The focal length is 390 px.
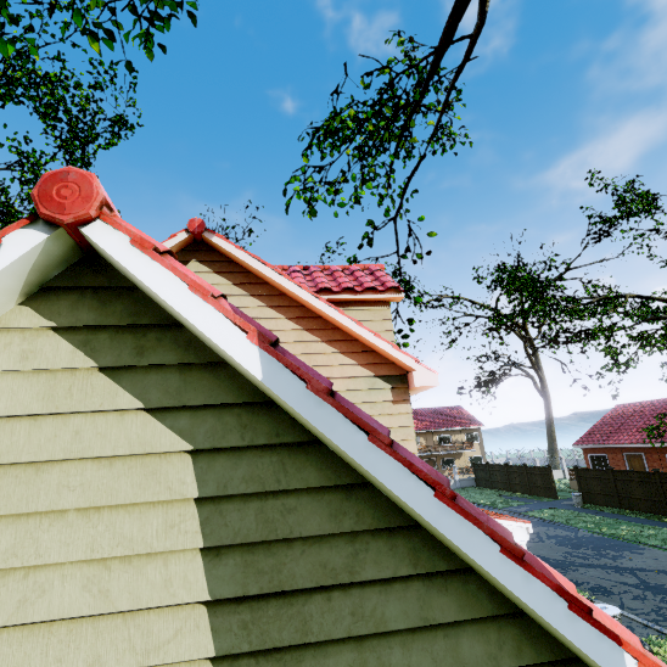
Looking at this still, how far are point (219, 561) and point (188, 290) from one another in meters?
1.45

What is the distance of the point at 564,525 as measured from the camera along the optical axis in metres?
23.2

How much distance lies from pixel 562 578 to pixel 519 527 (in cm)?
614

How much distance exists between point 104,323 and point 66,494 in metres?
0.95

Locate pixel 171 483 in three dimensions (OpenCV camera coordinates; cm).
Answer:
(-89, 82, 205)

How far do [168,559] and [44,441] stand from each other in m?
0.92

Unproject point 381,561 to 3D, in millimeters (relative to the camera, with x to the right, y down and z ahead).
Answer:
(261, 1264, 2131)

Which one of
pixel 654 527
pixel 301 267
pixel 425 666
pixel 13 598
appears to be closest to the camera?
pixel 13 598

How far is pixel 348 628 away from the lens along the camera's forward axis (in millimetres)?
2003

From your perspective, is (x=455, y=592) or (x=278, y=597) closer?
(x=278, y=597)

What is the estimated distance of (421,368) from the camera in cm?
760

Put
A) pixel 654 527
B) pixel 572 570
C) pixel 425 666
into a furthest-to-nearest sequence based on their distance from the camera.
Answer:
pixel 654 527
pixel 572 570
pixel 425 666

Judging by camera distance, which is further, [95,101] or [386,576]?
[95,101]

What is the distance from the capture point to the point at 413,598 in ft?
6.92

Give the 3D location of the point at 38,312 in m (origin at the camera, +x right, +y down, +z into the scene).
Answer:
(-1.73, -0.12, 2.19)

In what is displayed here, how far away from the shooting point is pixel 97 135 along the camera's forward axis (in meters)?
22.3

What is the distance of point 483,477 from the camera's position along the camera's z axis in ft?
132

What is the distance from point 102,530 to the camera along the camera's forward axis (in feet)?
6.33

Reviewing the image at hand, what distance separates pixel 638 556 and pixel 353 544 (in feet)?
68.6

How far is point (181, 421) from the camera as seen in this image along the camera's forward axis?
216 cm

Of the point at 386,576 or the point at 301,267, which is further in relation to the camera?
the point at 301,267

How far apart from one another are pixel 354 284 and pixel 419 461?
6.83m

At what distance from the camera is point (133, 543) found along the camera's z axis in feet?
6.34
